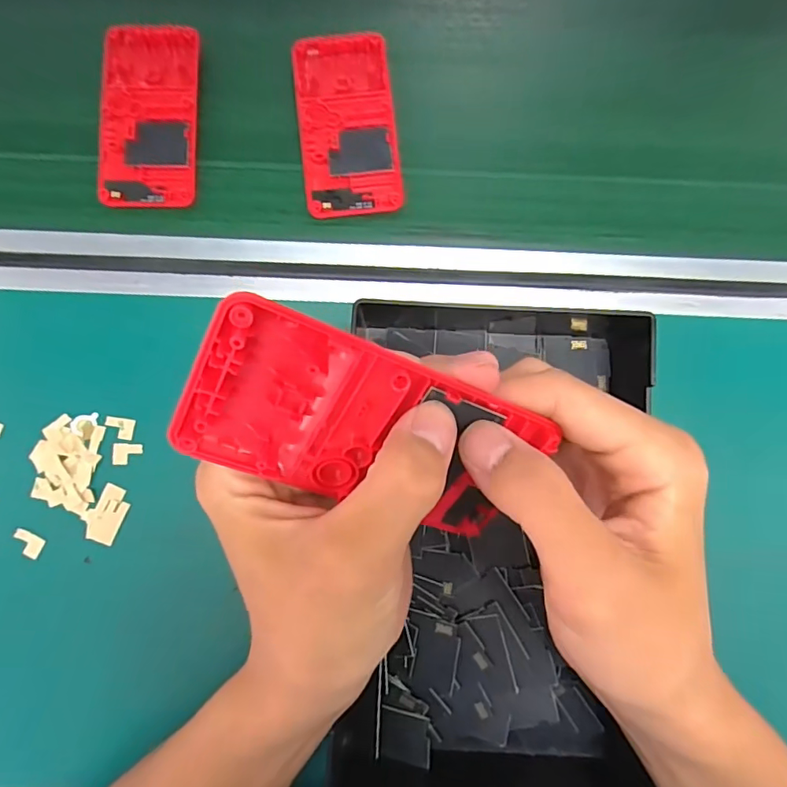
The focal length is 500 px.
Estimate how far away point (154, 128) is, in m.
0.325
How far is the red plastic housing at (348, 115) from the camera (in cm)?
33.2
